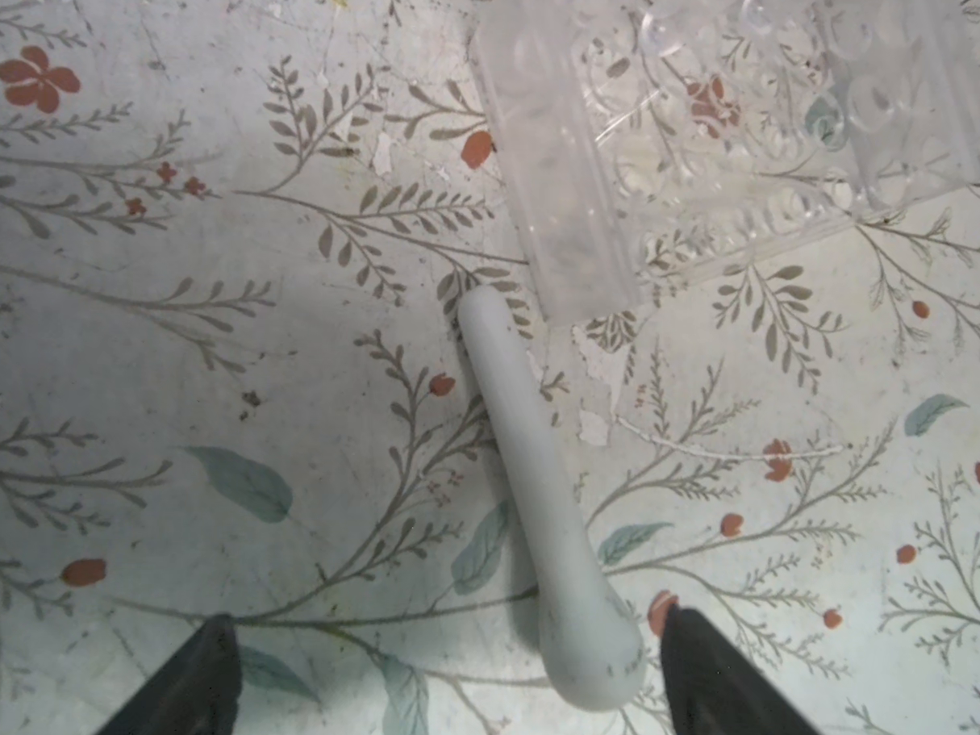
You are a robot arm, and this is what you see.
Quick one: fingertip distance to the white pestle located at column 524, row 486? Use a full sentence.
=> From the fingertips, the distance to the white pestle located at column 524, row 486 comes to 4.6 centimetres.
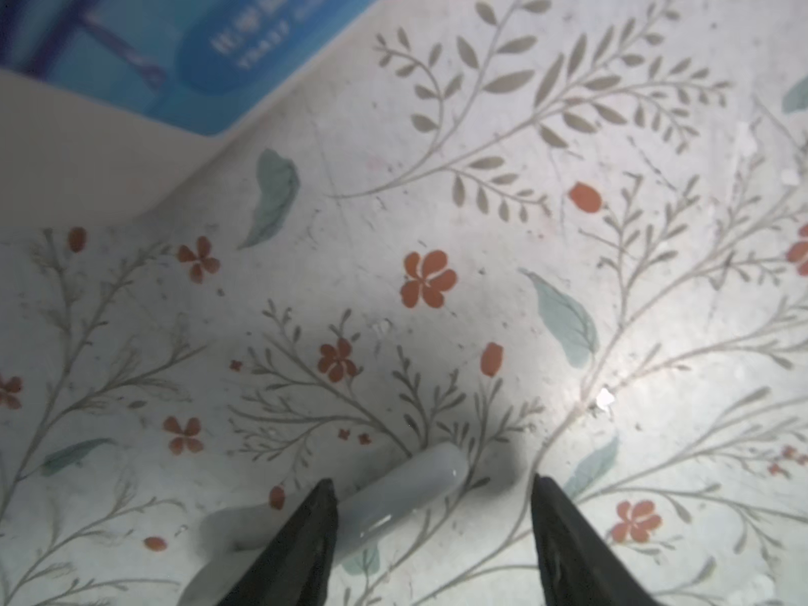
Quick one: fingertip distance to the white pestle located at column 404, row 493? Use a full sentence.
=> From the fingertips, the distance to the white pestle located at column 404, row 493 comes to 1.6 centimetres.
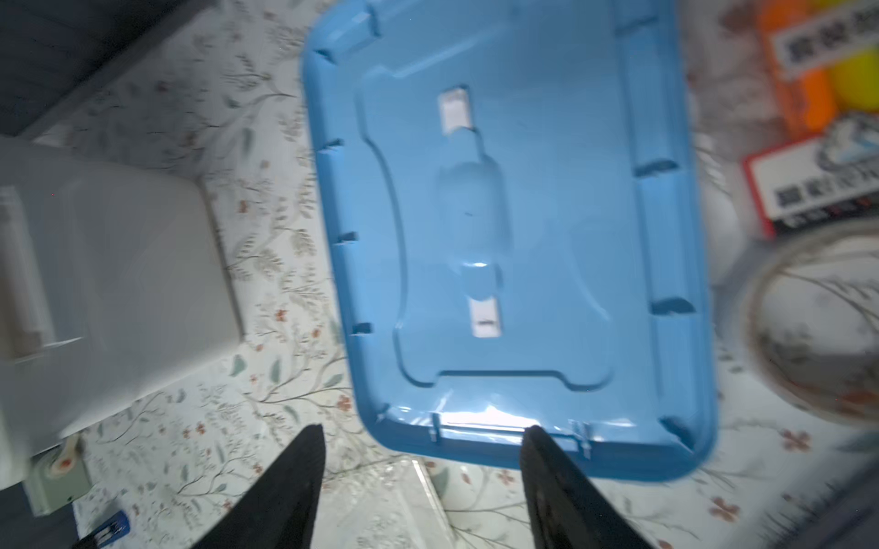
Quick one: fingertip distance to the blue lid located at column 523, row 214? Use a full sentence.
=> From the fingertips, the distance to the blue lid located at column 523, row 214 comes to 15.6 centimetres.
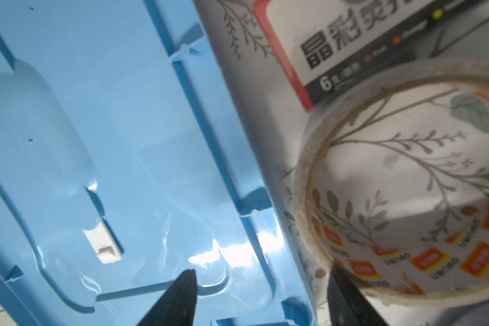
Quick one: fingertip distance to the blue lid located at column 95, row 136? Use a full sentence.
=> From the fingertips, the distance to the blue lid located at column 95, row 136 comes to 11.1 centimetres.
